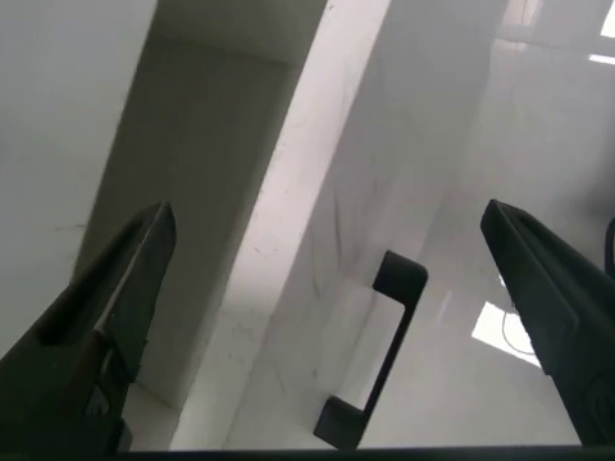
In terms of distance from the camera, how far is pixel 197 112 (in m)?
0.347

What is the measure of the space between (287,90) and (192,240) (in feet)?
0.466

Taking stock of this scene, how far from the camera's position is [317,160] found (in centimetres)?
12.2

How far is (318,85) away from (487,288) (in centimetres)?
54.1

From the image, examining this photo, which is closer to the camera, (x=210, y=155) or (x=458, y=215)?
(x=210, y=155)

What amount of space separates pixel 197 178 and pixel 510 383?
497 mm

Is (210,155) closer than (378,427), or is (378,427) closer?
(210,155)

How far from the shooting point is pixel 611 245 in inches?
18.44

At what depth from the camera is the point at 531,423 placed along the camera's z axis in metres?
0.556

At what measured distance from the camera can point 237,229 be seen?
0.329 metres

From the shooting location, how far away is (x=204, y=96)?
0.346 meters

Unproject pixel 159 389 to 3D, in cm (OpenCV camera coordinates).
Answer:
(-12.6, 13.4, 34.8)

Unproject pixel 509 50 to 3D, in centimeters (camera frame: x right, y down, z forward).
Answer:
(28.7, -25.8, 60.5)

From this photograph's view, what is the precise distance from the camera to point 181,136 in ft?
1.153

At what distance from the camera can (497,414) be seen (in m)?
0.571

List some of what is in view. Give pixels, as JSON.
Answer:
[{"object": "black drawer handle", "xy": [402, 278]}]

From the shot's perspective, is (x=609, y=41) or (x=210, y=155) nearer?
(x=210, y=155)

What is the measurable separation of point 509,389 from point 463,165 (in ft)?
1.039
